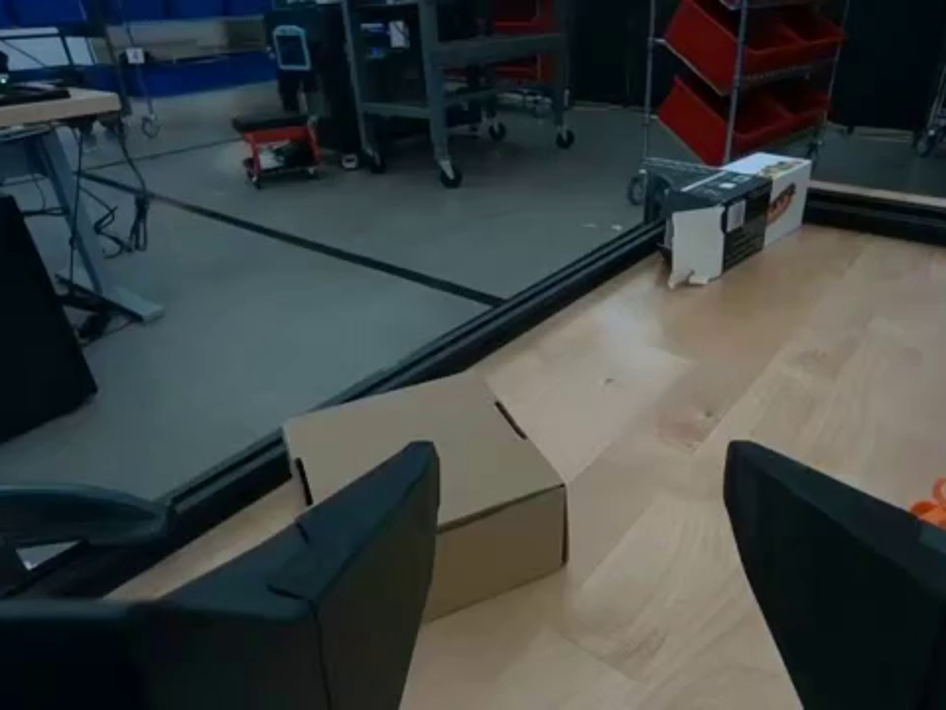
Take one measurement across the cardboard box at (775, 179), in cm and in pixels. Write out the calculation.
Real size ≈ 8.7 cm
Endpoints: (760, 151), (799, 224)
Size in the image = √((799 − 760)² + (224 − 151)²) = 83 px
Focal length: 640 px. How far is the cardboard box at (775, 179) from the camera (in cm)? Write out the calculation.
Depth = focal length × real size / size in the image = 640 × 8.7 / 83 = 67.1 cm
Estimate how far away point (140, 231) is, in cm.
286.2
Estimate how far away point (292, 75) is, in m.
3.701
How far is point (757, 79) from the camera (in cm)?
270.1
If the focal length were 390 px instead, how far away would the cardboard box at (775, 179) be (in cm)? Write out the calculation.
Depth = focal length × real size / size in the image = 390 × 8.7 / 83 = 40.9 cm
